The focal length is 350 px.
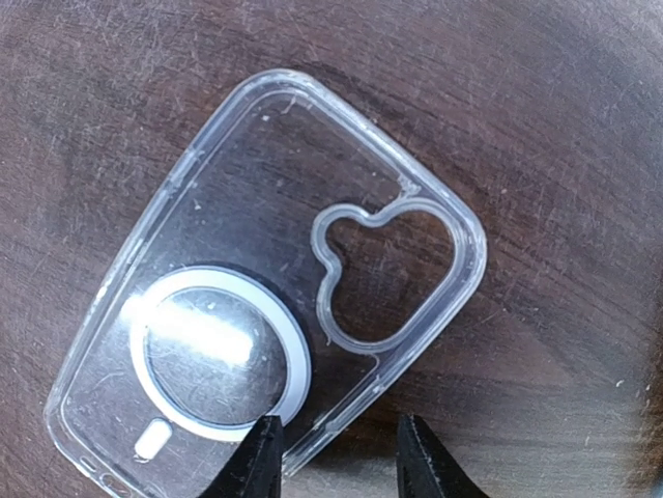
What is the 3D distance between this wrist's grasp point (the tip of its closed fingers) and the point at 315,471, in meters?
0.02

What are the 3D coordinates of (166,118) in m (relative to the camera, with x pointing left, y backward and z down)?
(0.049, -0.088, -0.037)

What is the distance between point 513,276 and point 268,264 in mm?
69

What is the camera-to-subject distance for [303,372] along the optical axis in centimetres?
9.3

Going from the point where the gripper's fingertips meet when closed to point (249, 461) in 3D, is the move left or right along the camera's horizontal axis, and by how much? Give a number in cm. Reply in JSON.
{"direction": "left", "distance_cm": 2.1}

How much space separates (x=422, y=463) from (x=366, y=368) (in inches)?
1.29

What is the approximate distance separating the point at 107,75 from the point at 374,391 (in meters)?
0.13

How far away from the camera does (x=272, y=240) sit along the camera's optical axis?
9.1 cm

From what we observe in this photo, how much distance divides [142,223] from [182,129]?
0.03m

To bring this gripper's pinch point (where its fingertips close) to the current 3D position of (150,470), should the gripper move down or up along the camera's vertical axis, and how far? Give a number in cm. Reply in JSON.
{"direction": "down", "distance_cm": 2.6}

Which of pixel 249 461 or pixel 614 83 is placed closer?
pixel 249 461

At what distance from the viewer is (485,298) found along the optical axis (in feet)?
0.30

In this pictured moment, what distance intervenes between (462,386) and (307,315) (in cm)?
5.1

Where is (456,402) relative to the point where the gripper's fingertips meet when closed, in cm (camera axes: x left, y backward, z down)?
(-3.4, -0.3, -0.8)

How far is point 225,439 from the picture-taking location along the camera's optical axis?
0.10 meters

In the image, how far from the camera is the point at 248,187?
0.295 ft

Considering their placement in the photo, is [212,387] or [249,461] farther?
[212,387]

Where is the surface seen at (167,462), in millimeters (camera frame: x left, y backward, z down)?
(59, -96, 75)

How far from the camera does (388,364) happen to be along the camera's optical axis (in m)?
0.09

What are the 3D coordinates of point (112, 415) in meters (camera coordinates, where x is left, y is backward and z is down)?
(0.078, -0.095, 0.058)

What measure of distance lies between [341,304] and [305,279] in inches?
0.46

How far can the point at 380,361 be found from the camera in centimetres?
9.4

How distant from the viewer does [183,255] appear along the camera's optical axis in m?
0.09

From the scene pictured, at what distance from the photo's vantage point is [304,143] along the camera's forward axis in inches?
3.52

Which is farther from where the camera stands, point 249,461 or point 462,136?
point 462,136
